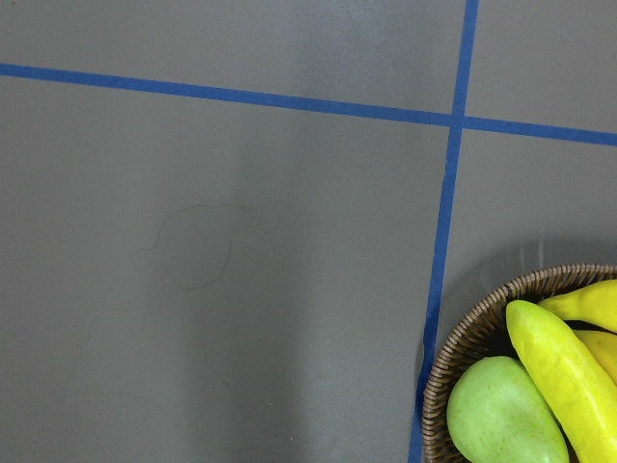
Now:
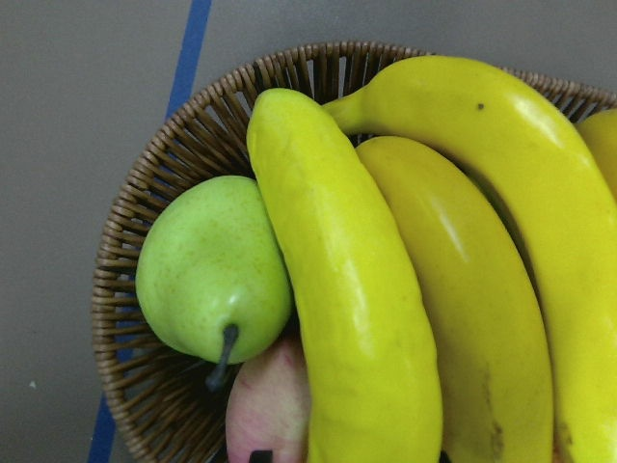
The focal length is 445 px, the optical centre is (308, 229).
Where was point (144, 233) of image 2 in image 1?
[444, 392]
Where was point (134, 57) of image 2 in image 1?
[405, 264]
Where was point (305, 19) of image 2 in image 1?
[515, 226]
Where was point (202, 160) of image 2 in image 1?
[471, 341]
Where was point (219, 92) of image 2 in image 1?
[487, 306]
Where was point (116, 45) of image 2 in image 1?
[393, 258]
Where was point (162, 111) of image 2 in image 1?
[426, 297]
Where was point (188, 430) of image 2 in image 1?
out of view
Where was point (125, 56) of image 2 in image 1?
[400, 264]
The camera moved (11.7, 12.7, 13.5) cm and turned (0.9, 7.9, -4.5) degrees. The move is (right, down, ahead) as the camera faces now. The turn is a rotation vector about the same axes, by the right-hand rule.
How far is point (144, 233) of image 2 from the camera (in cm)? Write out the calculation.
Same point in image 1: (444, 392)
Lens distortion: small
With the camera's turn undone = (444, 392) rotated by (-0.9, -7.9, 4.5) degrees = (367, 403)
Parallax in x = 367 − 144 = 223 px
Pixels from centre = 367 − 308 = 59 px
Depth = (focal length × move right − pixels from centre × move ahead) / parallax = (445 × 11.7 − 59 × 13.5) / 223 = (5206.5 − 796.5) / 223 = 4410 / 223 = 19.8 cm
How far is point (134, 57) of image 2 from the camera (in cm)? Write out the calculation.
Same point in image 1: (405, 264)
Lens distortion: small
With the camera's turn undone = (405, 264) rotated by (-0.9, -7.9, 4.5) degrees = (339, 275)
Parallax in y = 275 − 57 = 218 px
Pixels from centre = 275 − 229 = 46 px
Depth = (focal length × move down − pixels from centre × move ahead) / parallax = (445 × 12.7 − 46 × 13.5) / 218 = (5651.5 − 621) / 218 = 5030.5 / 218 = 23.1 cm
